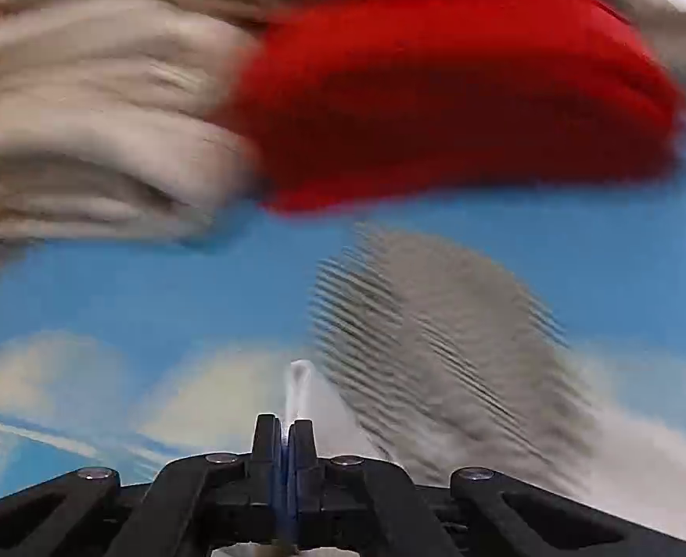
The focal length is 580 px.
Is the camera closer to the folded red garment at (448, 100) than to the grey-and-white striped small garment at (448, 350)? Nope
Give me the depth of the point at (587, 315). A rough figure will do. About 0.53 metres
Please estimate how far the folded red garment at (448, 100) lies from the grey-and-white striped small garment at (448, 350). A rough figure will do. About 0.32 metres
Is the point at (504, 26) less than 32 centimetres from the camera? Nope
